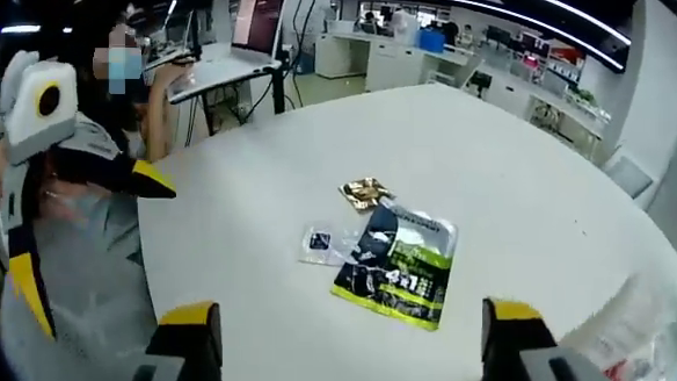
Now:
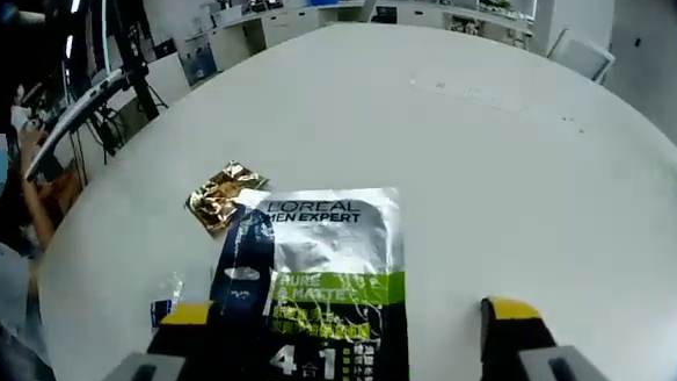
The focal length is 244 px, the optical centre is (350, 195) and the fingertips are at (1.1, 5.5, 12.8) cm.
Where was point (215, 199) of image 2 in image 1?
[361, 194]
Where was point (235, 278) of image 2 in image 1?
[375, 236]
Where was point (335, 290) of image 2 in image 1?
[421, 255]
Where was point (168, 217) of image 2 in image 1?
[318, 190]
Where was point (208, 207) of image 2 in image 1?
[357, 196]
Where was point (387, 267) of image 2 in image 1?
[446, 254]
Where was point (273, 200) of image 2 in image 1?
[398, 208]
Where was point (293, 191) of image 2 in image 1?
[409, 207]
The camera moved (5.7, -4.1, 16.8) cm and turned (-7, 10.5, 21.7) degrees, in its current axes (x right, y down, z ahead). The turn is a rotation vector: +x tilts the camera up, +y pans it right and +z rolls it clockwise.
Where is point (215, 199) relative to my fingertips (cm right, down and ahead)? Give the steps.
Same point in image 1: (361, 194)
Lens distortion: too large to triangulate
Depth by eye ≈ 18.3 cm
Right of the camera ≈ -11.5 cm
Down from the camera ≈ 0.3 cm
From the fingertips = (right, down, depth) - fingertips = (-11.5, 0.3, 18.3) - (1.1, 5.5, 12.8) = (-12.6, -5.2, 5.5) cm
Between the fingers? no
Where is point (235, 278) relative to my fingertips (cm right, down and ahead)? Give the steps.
Same point in image 1: (375, 236)
Lens distortion: too large to triangulate
Depth by eye ≈ 13.3 cm
Right of the camera ≈ -7.1 cm
Down from the camera ≈ 5.1 cm
From the fingertips = (right, down, depth) - fingertips = (-7.1, 5.1, 13.3) - (1.1, 5.5, 12.8) = (-8.2, -0.4, 0.5) cm
Between the fingers? no
